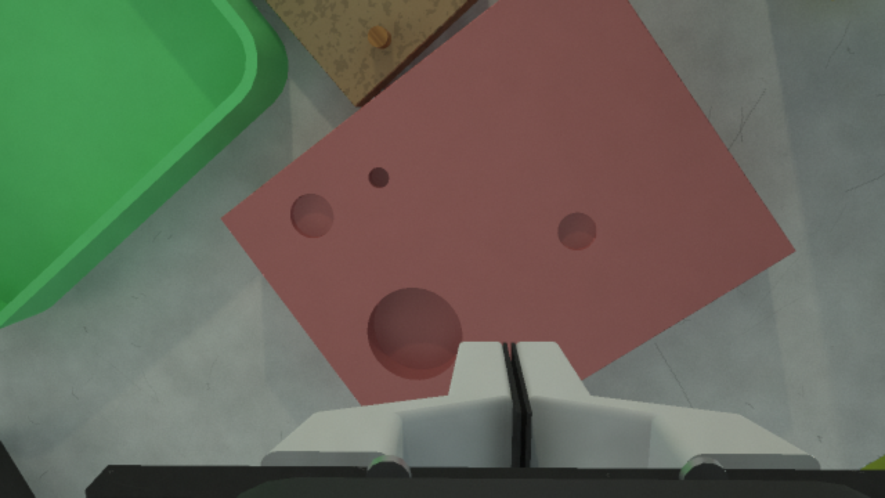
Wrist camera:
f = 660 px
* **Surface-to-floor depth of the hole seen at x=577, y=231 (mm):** 4
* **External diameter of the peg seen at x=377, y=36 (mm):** 9
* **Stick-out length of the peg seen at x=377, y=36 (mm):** 8
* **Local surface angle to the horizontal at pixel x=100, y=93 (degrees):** 0
